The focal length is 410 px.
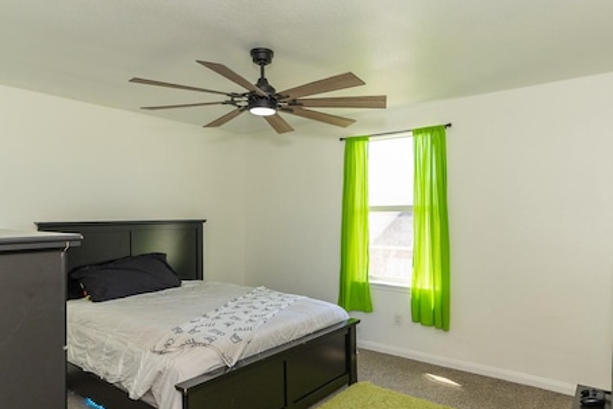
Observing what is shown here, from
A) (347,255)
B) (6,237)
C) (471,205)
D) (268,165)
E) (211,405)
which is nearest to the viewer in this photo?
(6,237)

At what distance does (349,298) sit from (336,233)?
2.38 feet

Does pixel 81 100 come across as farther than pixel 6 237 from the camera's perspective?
Yes

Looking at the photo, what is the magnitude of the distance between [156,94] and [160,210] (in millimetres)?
1354

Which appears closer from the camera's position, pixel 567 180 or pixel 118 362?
pixel 118 362

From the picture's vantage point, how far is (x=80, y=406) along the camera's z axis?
2943 millimetres

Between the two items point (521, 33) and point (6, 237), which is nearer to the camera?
point (6, 237)

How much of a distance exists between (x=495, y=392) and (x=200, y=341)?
2318 millimetres

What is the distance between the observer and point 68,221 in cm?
379

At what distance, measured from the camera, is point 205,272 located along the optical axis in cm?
496

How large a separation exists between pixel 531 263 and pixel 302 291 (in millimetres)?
2461

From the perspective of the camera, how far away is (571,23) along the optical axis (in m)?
2.26

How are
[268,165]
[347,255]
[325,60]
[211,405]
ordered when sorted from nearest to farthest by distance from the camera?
[211,405] < [325,60] < [347,255] < [268,165]

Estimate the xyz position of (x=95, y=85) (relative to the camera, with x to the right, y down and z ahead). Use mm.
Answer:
(-1715, -956, 3462)

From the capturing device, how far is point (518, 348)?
10.7 feet

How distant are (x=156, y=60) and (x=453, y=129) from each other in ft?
8.15

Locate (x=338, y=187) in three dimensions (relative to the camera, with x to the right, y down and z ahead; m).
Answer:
(0.36, -0.17, 4.41)

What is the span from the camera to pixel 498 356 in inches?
132

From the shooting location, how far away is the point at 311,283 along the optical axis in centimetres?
463

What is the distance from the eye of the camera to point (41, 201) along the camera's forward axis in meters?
3.65

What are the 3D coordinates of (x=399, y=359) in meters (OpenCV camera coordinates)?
(0.91, 1.50, 3.81)

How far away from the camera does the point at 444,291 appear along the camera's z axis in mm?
3562

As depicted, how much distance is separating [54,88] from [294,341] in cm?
288
